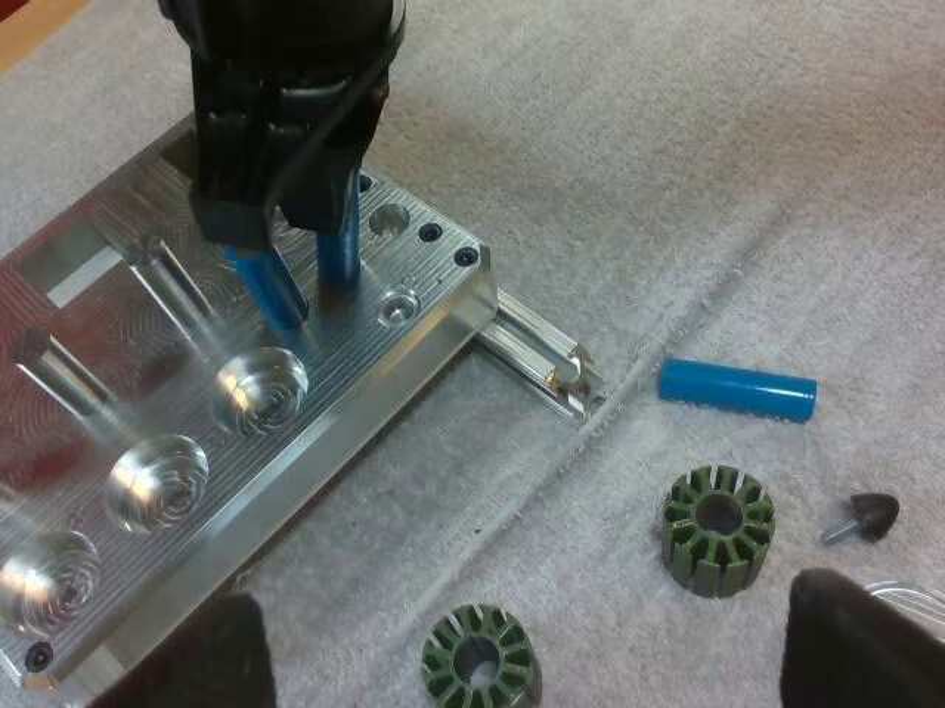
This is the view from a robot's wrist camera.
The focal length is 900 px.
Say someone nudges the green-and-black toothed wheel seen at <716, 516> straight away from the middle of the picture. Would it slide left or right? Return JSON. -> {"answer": "right"}
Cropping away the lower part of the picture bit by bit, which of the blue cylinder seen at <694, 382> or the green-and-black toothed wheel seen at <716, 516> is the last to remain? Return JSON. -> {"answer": "the blue cylinder"}
